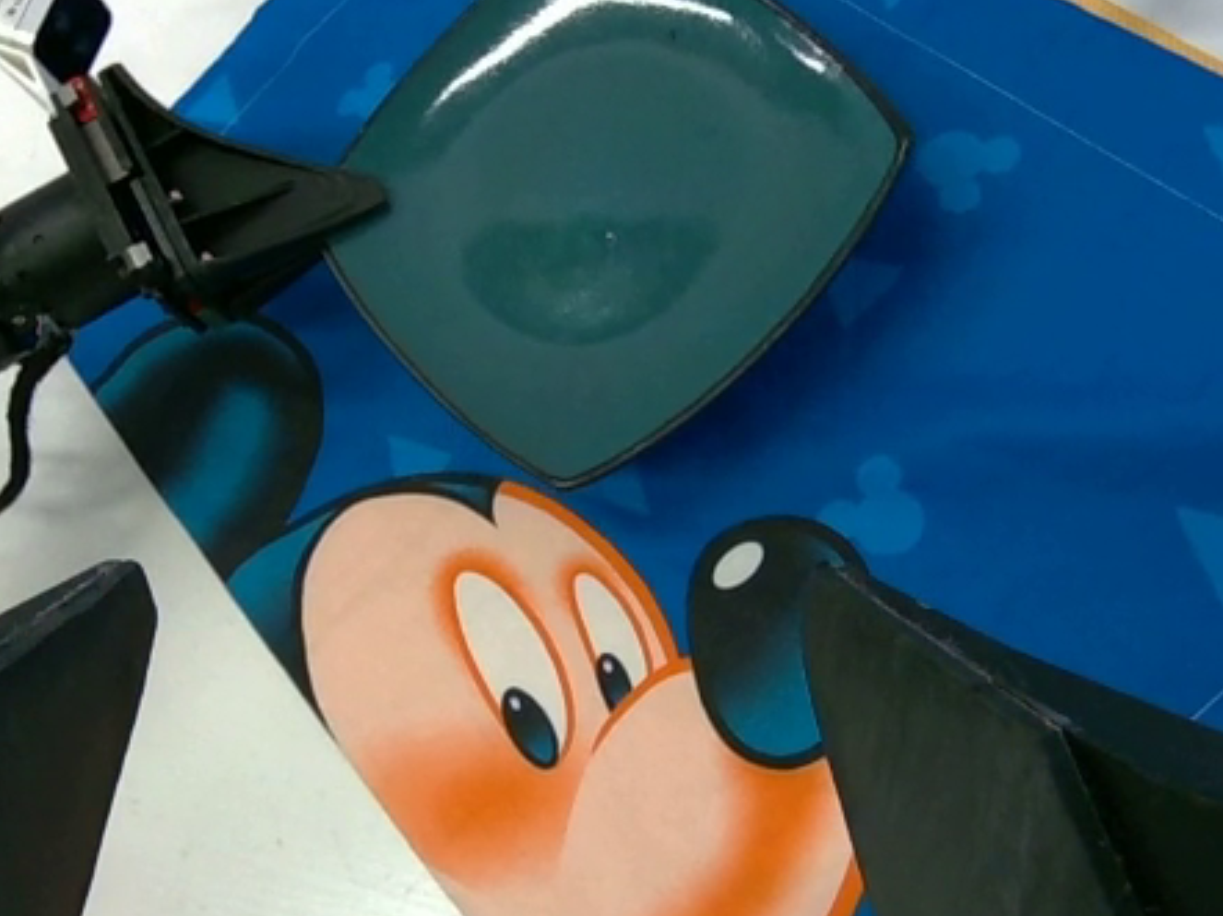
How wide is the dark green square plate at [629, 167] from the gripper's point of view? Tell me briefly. Just about 18.8 centimeters.
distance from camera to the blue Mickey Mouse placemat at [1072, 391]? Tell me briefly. Maybe 37.2 centimeters.
